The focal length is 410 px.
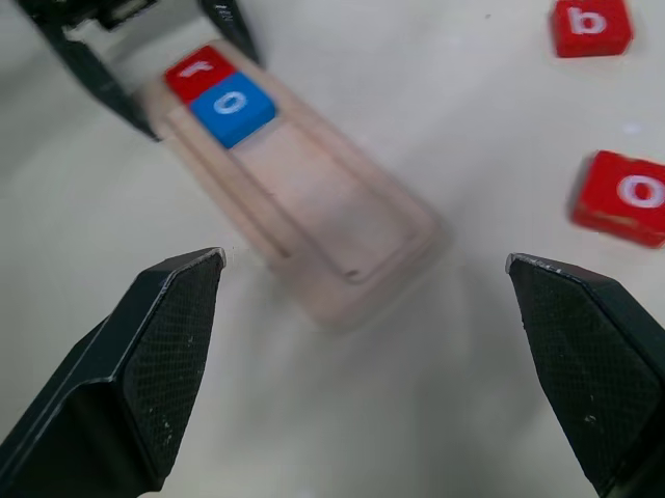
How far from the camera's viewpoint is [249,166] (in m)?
0.18

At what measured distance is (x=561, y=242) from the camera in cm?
14.2

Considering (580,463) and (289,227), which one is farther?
(289,227)

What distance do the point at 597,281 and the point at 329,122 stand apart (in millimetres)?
139

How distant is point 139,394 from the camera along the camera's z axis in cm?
6.1

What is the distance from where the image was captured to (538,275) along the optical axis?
0.292 ft

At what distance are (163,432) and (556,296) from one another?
78mm

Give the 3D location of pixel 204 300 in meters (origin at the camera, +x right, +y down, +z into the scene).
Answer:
(-0.027, 0.011, 0.089)

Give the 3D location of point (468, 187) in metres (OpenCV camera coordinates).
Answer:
(0.055, -0.024, 0.158)

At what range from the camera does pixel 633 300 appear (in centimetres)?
6.9

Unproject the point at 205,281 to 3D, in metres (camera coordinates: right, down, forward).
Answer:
(-0.027, 0.007, 0.090)

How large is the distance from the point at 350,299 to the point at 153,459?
0.09 meters

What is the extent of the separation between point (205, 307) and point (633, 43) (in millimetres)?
210

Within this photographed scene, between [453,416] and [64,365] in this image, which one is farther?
[453,416]

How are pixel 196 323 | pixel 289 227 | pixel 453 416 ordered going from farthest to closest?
1. pixel 289 227
2. pixel 453 416
3. pixel 196 323

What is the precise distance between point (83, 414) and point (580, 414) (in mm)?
81

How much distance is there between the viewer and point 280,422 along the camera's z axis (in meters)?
0.13

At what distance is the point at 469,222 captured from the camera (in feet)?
0.49

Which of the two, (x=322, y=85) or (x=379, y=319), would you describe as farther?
(x=322, y=85)

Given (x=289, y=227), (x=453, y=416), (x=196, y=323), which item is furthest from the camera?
(x=289, y=227)

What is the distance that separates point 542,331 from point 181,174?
16.0 cm

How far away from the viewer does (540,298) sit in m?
0.09

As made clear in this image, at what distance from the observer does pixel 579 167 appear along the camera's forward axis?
0.15 metres
